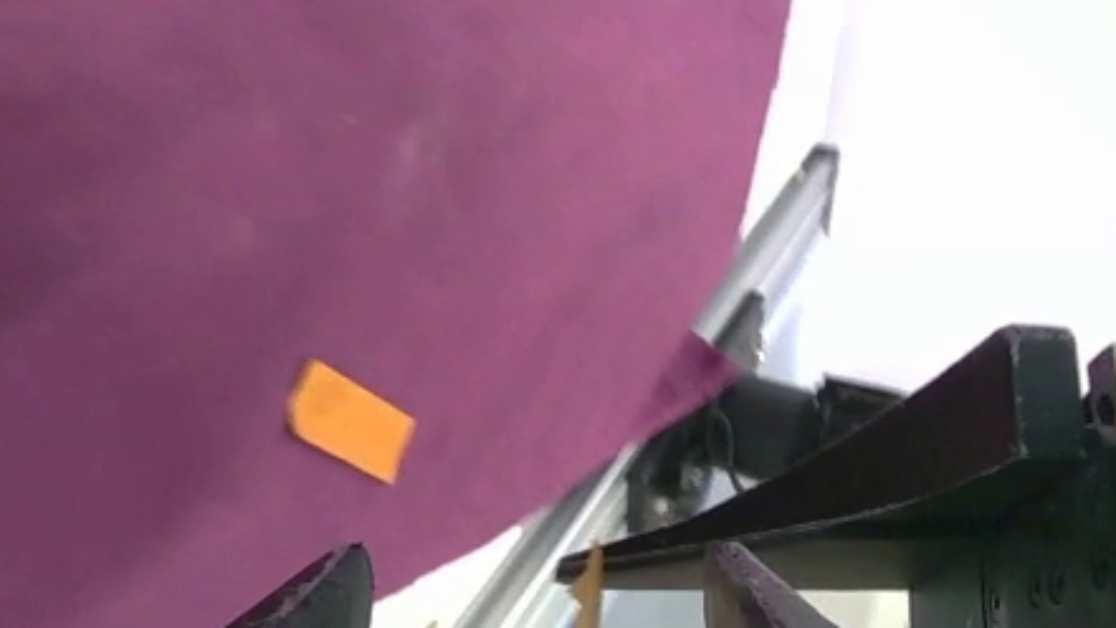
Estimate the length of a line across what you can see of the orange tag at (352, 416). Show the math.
Actual span ≈ 2.0 cm
Edge pixels: (334, 454), (366, 390)
Span in the image = √((366 - 334)² + (454 - 390)²) = 72 px
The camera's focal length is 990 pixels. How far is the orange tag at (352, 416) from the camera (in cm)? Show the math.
Distance from the camera = focal length × actual span / span in the image = 990 × 2.0 / 72 = 27.5 cm
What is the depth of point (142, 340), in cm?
20.1
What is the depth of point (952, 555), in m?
0.184
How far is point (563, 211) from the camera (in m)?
0.363
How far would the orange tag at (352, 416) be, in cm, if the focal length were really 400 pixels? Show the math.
Distance from the camera = focal length × actual span / span in the image = 400 × 2.0 / 72 = 11.1 cm
